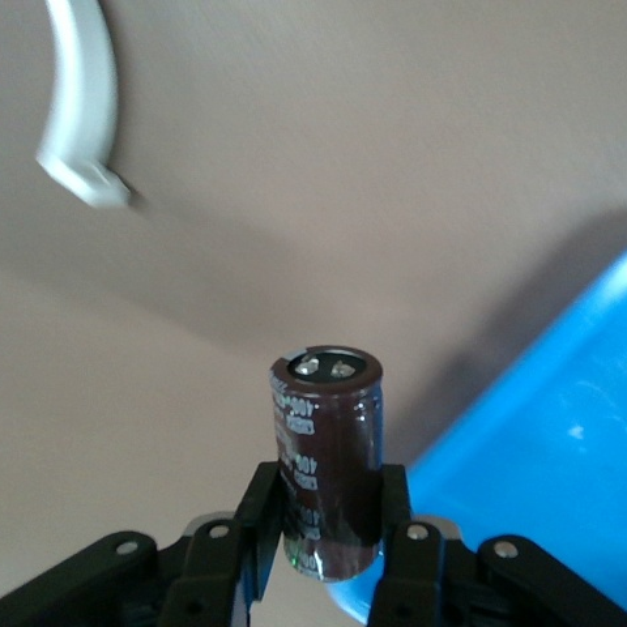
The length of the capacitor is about 0.066 metres.
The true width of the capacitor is 0.028 metres.
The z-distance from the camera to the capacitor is 0.132 metres.
